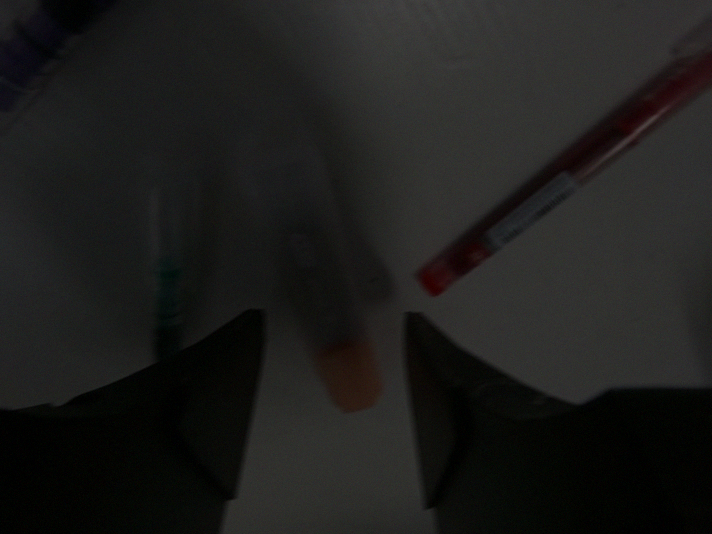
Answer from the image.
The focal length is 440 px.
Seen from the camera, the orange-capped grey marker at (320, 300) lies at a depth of 14 cm.
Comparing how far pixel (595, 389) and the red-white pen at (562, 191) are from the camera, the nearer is the red-white pen at (562, 191).
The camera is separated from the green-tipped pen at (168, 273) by 13 cm.
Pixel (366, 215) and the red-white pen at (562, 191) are 6 cm apart.
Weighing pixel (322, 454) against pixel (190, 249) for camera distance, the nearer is pixel (190, 249).
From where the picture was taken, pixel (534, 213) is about 14 cm away.
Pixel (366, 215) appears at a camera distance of 14 cm.
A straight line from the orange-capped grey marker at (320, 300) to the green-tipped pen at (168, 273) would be 5 cm long.
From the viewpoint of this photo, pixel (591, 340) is 21 cm away.
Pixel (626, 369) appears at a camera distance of 23 cm.
